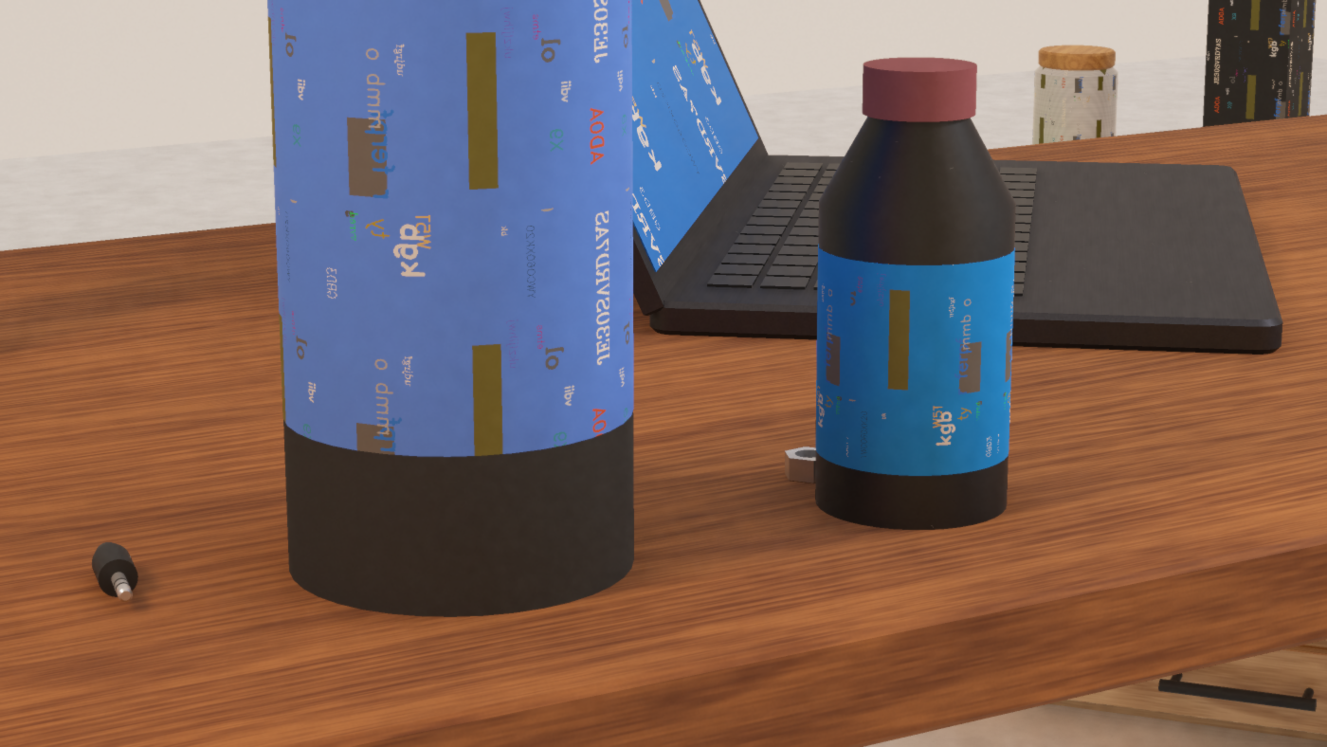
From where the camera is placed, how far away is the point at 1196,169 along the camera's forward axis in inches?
46.91

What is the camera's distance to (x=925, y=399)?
2.310ft

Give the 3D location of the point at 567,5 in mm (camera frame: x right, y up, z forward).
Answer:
(-22, 85, 622)

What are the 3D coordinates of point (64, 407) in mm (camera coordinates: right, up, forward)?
(-187, -11, 840)

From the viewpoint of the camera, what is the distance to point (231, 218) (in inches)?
186.48

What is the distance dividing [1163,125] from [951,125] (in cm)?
517.0

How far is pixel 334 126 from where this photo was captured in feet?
2.05

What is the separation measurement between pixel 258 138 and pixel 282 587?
197.70 inches

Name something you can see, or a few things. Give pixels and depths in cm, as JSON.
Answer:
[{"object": "plug", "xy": [115, 571], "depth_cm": 65.9}]

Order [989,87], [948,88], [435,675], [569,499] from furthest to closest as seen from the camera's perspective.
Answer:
[989,87]
[948,88]
[569,499]
[435,675]

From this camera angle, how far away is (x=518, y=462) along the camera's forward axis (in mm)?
640

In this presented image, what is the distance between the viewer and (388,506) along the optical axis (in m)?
0.64

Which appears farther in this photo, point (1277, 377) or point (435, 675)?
point (1277, 377)

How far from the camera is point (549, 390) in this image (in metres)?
0.64

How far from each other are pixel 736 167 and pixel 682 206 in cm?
13.3

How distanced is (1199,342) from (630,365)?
0.990ft

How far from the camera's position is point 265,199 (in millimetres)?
4917

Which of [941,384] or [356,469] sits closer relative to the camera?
[356,469]
